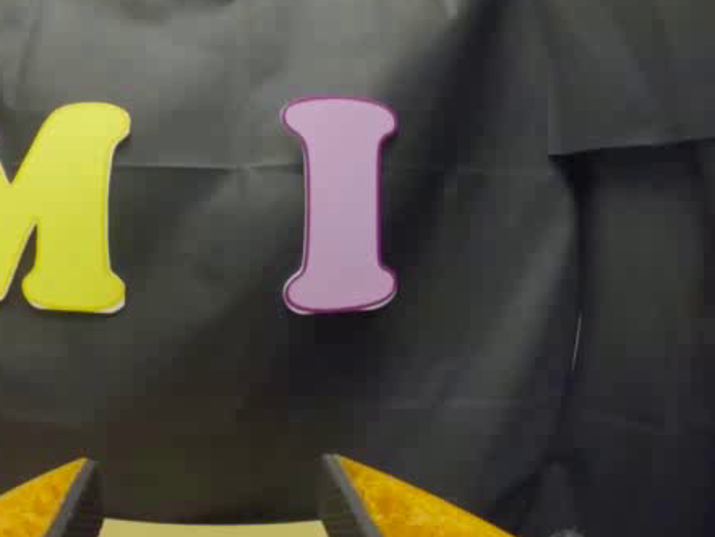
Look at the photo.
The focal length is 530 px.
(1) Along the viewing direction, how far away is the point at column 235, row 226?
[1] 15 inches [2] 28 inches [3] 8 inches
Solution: [2]
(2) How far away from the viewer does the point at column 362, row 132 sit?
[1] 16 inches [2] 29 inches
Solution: [2]
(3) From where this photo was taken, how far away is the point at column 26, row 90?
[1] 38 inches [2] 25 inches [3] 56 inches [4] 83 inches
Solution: [2]
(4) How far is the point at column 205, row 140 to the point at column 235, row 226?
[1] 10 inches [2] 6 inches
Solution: [2]
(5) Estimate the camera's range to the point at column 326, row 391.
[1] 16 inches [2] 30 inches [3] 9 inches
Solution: [2]
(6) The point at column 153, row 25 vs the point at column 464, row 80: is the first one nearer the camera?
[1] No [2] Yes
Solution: [2]
